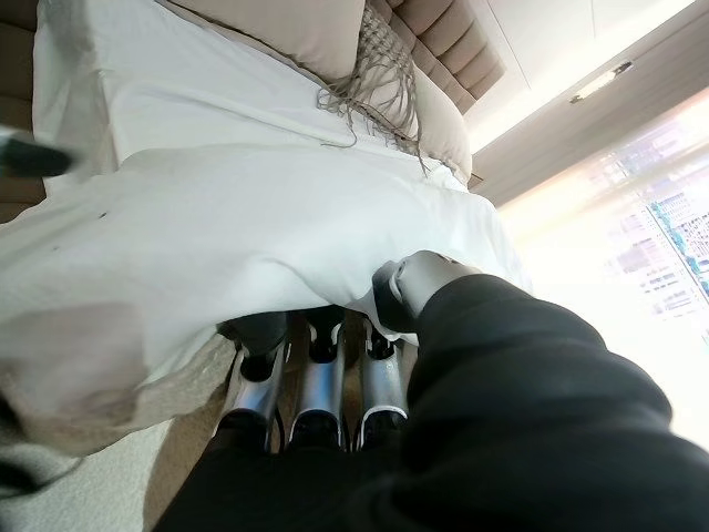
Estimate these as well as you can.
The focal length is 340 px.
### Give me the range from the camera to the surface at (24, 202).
49.5 cm

